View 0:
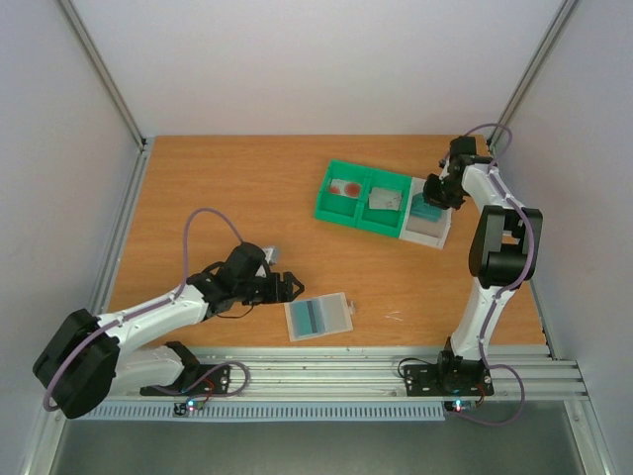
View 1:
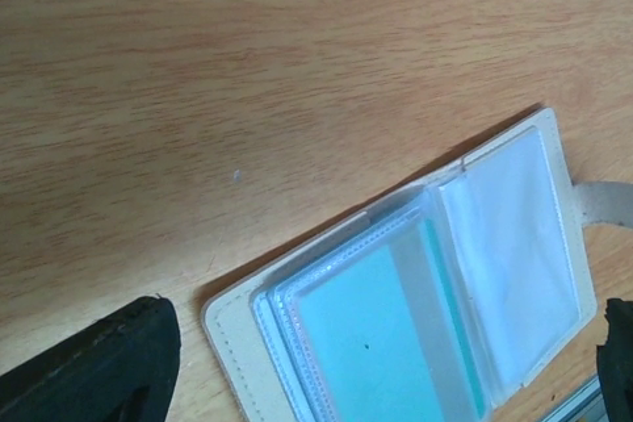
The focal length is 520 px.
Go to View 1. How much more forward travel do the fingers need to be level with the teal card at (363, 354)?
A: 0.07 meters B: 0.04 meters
B: 0.04 meters
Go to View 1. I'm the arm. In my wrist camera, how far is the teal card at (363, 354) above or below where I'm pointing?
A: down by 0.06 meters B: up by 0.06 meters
A: down by 0.06 meters
